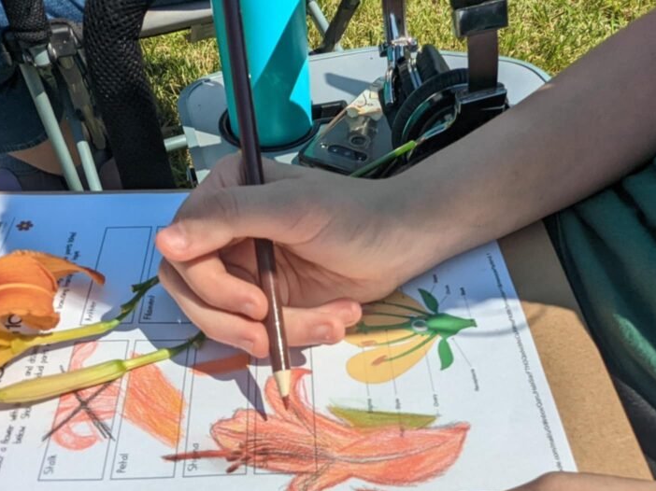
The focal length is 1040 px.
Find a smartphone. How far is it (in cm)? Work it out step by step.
Pixel: (351, 135)
Edge pixels: (312, 166), (381, 109)
Span in pixels = √((381 − 312)² + (166 − 109)²) = 89 px
Physical span ≈ 8.6 cm
Depth = focal length × physical span / span in pixels = 1040 × 8.6 / 89 = 100.5 cm
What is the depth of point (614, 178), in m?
0.814
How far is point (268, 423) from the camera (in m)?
0.705
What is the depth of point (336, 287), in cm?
78.0
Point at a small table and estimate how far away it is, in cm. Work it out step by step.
Pixel: (324, 88)
Edge pixels: (183, 119), (542, 71)
Span in pixels = √((542 − 183)² + (119 − 71)²) = 362 px
Physical span ≈ 40.7 cm
Depth = focal length × physical span / span in pixels = 1040 × 40.7 / 362 = 116.9 cm
